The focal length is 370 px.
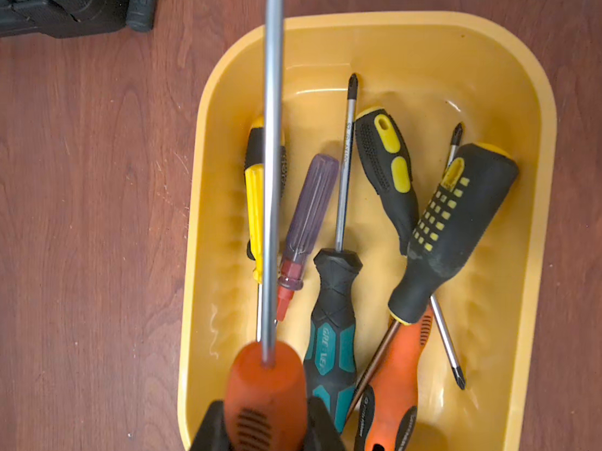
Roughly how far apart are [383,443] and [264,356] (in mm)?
175

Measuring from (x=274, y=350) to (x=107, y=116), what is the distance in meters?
0.270

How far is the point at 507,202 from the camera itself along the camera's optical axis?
0.191 metres

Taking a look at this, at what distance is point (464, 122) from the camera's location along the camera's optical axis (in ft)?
0.743

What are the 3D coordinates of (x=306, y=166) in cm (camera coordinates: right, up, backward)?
(0.2, 3.7, -24.6)

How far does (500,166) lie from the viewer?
6.76 inches

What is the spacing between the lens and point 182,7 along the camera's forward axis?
10.19 inches

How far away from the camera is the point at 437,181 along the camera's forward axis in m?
0.231

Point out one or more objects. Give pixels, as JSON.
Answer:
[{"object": "long steel shaft", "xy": [272, 220]}]

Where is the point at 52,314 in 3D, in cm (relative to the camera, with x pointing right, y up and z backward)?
(-21.3, -7.1, -29.6)

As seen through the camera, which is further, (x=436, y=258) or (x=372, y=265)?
(x=372, y=265)

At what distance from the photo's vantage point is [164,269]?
0.274m

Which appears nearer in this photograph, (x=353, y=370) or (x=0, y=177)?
(x=353, y=370)

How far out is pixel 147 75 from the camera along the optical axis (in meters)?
0.267

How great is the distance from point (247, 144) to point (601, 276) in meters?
0.218

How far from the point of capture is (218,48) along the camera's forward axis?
0.840 ft

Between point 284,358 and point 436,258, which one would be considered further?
point 436,258

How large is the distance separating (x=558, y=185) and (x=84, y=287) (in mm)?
340
